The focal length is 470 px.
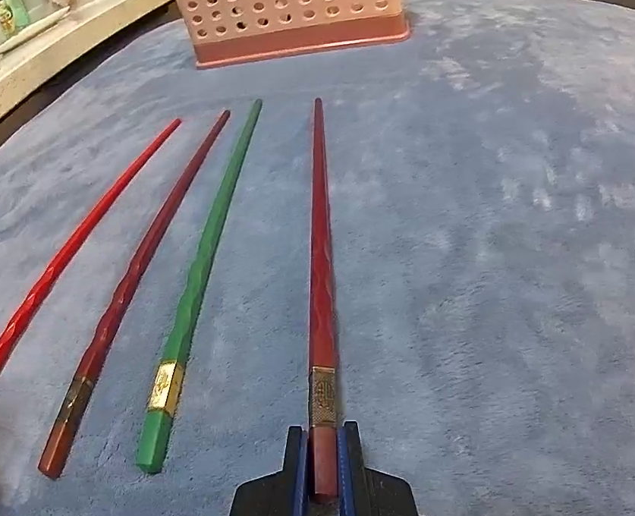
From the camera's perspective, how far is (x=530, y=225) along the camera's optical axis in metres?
0.18

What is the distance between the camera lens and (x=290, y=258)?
0.19 meters

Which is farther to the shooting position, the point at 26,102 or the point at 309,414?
the point at 26,102

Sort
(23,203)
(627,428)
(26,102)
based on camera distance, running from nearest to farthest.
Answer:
(627,428) → (23,203) → (26,102)

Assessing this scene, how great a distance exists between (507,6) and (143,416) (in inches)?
18.81

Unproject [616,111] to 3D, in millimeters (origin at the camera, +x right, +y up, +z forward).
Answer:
(177, 95, 233)

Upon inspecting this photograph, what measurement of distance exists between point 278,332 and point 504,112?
180 millimetres

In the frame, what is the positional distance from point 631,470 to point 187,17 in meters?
0.42

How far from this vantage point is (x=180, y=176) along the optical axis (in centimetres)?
24.9

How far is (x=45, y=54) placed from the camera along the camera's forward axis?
0.50 m

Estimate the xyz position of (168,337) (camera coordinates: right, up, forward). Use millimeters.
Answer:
(-57, -29, 172)

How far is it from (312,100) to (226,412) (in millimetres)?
212

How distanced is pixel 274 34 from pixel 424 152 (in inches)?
8.16

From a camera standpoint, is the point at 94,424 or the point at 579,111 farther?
the point at 579,111

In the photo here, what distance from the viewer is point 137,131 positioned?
12.44 inches

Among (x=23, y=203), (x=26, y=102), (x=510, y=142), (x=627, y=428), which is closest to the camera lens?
(x=627, y=428)

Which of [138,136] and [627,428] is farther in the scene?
[138,136]

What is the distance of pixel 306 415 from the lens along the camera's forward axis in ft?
0.46

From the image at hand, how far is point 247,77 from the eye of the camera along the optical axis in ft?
1.14

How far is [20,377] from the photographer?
0.17 m

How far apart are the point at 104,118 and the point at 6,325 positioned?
222mm

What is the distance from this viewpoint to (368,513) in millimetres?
80

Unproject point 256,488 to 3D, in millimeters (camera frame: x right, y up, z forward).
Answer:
(-13, -48, 89)
